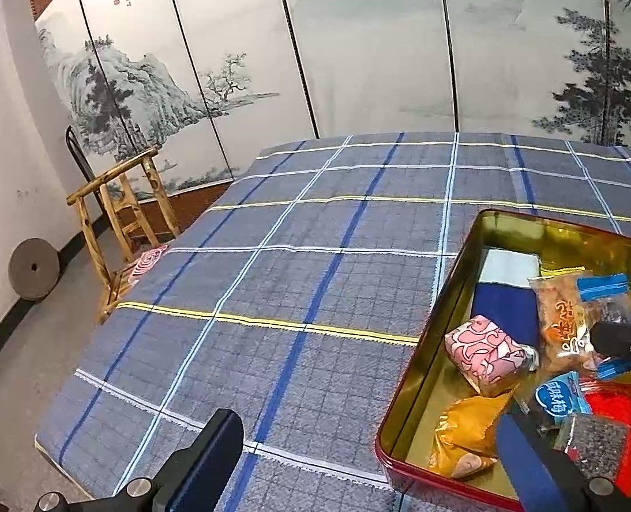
What distance separates the point at (66, 264) from the camera?
253.2 cm.
Q: distance between the point at (180, 358) and the point at (406, 343)?
20.5 cm.
Say the depth of the point at (232, 397).
25.5 cm.
From the camera, how far is the point at (548, 364)?
18.9 cm.
Tell me the distance from the camera to the point at (406, 343).
25.4 cm.
